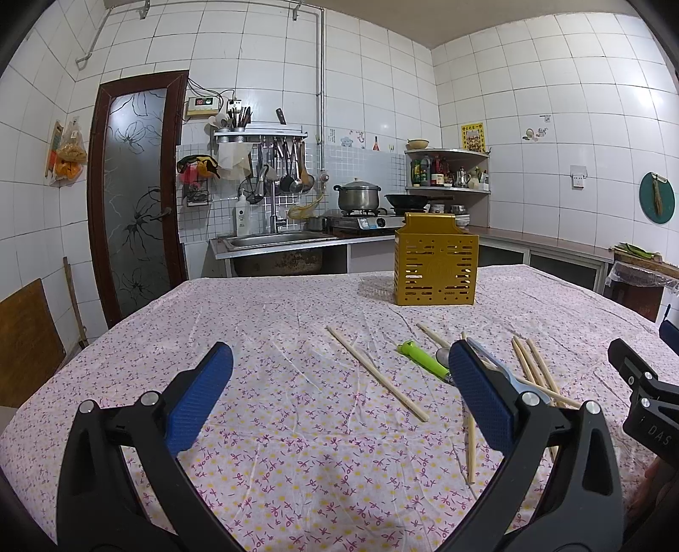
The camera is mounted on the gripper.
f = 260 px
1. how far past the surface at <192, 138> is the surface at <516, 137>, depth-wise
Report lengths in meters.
How much farther the surface at <516, 137> is than the surface at <192, 138> from the camera: 0.33 m.
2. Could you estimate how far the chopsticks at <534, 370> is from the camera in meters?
The camera sees the chopsticks at <534, 370> at a depth of 0.23 m.
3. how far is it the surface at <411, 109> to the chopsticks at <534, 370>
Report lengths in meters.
The 3D distance between the surface at <411, 109> and the chopsticks at <534, 370> comes to 2.47 m.
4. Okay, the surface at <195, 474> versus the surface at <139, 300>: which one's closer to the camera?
Comparing the surface at <195, 474> and the surface at <139, 300>, the smaller distance from the camera belongs to the surface at <195, 474>.
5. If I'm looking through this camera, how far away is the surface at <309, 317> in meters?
The distance between the lens and the surface at <309, 317> is 0.43 m.
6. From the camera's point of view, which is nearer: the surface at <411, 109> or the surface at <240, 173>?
Between the surface at <411, 109> and the surface at <240, 173>, the lens is nearest to the surface at <240, 173>.
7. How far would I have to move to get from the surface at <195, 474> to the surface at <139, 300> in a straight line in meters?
The distance from the surface at <195, 474> to the surface at <139, 300> is 1.67 m.
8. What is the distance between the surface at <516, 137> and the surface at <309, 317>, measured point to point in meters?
The Euclidean distance from the surface at <516, 137> to the surface at <309, 317> measures 2.25 m.
